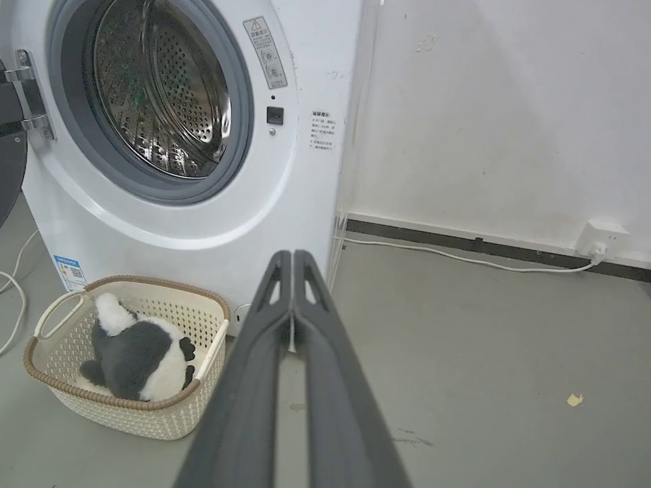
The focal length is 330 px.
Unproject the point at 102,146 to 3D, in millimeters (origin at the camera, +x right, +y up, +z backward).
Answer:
(-384, 170, -530)

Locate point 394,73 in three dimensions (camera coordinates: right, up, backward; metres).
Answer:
(0.169, 0.422, -0.841)

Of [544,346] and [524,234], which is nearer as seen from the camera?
[544,346]

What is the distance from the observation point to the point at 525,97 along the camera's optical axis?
32.69 inches

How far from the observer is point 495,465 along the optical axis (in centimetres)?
57.3

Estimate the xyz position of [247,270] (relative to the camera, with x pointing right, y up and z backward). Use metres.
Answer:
(-0.133, -0.045, -0.564)

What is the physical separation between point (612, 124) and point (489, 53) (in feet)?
1.114

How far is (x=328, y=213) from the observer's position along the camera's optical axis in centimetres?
47.7

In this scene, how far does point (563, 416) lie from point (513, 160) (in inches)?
23.50

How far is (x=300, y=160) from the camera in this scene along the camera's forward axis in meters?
0.441

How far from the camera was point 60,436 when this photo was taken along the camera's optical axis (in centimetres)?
50.0

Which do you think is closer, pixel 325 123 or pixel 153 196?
pixel 325 123

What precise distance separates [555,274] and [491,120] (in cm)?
49.0

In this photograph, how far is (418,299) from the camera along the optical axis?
0.890m

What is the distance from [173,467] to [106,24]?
2.345 feet

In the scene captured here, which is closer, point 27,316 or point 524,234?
point 27,316

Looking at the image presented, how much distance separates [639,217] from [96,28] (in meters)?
1.294

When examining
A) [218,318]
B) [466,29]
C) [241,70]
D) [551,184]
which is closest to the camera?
[241,70]

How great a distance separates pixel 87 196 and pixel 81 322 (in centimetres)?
23.5

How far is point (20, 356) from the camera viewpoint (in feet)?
1.986

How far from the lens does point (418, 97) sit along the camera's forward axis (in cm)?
86.2

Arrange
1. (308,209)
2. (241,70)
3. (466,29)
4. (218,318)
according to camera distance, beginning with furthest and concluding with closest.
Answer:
(466,29)
(218,318)
(308,209)
(241,70)

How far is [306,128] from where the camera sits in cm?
41.7
